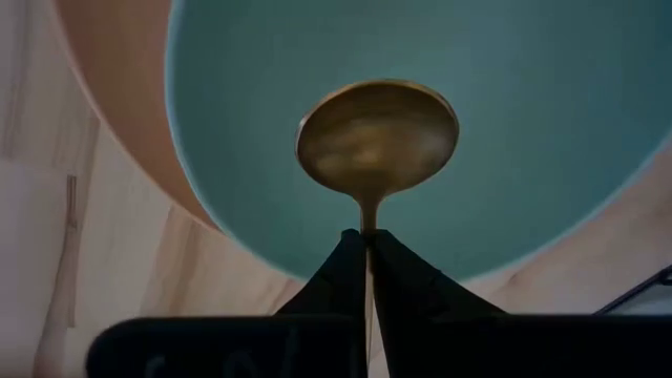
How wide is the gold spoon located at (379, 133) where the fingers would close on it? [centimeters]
4.4 centimeters.
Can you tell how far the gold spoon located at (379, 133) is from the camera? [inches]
4.2 inches.
